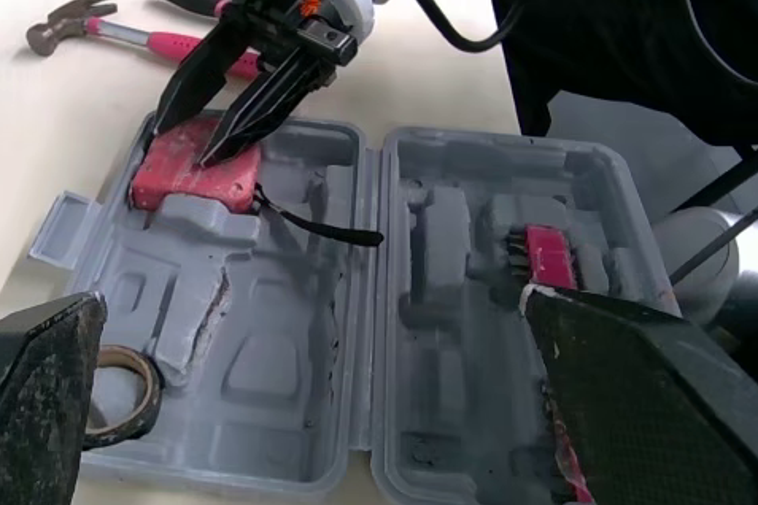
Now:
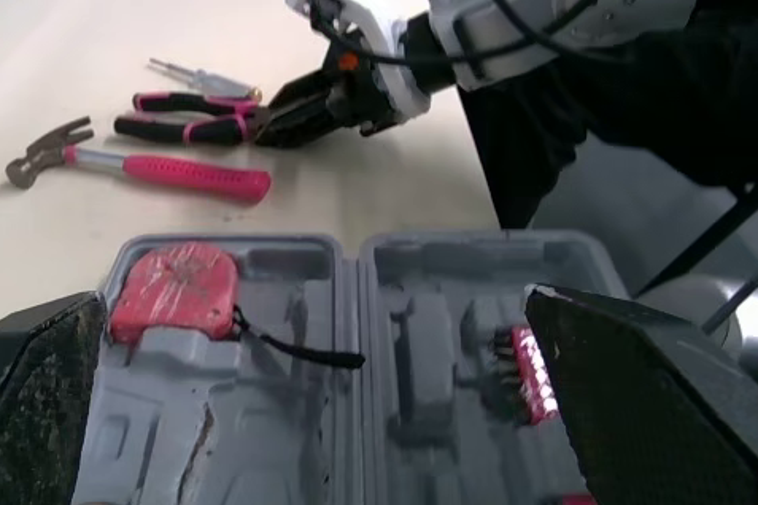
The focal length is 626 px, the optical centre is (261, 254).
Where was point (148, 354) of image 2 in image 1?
[168, 219]
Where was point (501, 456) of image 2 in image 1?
[504, 340]
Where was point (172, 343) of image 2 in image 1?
[192, 211]
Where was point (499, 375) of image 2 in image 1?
[510, 267]
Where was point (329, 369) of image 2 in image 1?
[346, 246]
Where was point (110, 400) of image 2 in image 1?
[128, 259]
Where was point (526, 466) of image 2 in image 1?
[527, 351]
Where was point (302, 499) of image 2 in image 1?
[312, 360]
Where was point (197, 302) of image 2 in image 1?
[220, 176]
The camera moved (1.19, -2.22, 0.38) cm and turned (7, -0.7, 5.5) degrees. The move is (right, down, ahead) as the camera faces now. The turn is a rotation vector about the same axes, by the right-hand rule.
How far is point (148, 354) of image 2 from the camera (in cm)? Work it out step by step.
Same point in image 1: (168, 219)
Lens distortion: small
Corrected for the turn = (168, 219) rotated by (-7, 0.7, -5.5) degrees = (176, 304)
Parallax in y = 304 - 354 = -50 px
Pixels from centre = 304 - 254 = 50 px
Depth = (focal length × move down - pixels from centre × move ahead) / parallax = (626 × (-2.22) - 50 × 0.38) / (-50) = (-1389.72 - 19) / (-50) = -1408.72 / (-50) = 28.2 cm
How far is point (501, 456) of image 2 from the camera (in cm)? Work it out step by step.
Same point in image 1: (504, 340)
Lens distortion: small
Corrected for the turn = (504, 340) rotated by (-7, 0.7, -5.5) degrees = (529, 395)
Parallax in y = 395 - 456 = -61 px
Pixels from centre = 395 - 254 = 141 px
Depth = (focal length × move down - pixels from centre × move ahead) / parallax = (626 × (-2.22) - 141 × 0.38) / (-61) = (-1389.72 - 53.58) / (-61) = -1443.3 / (-61) = 23.7 cm
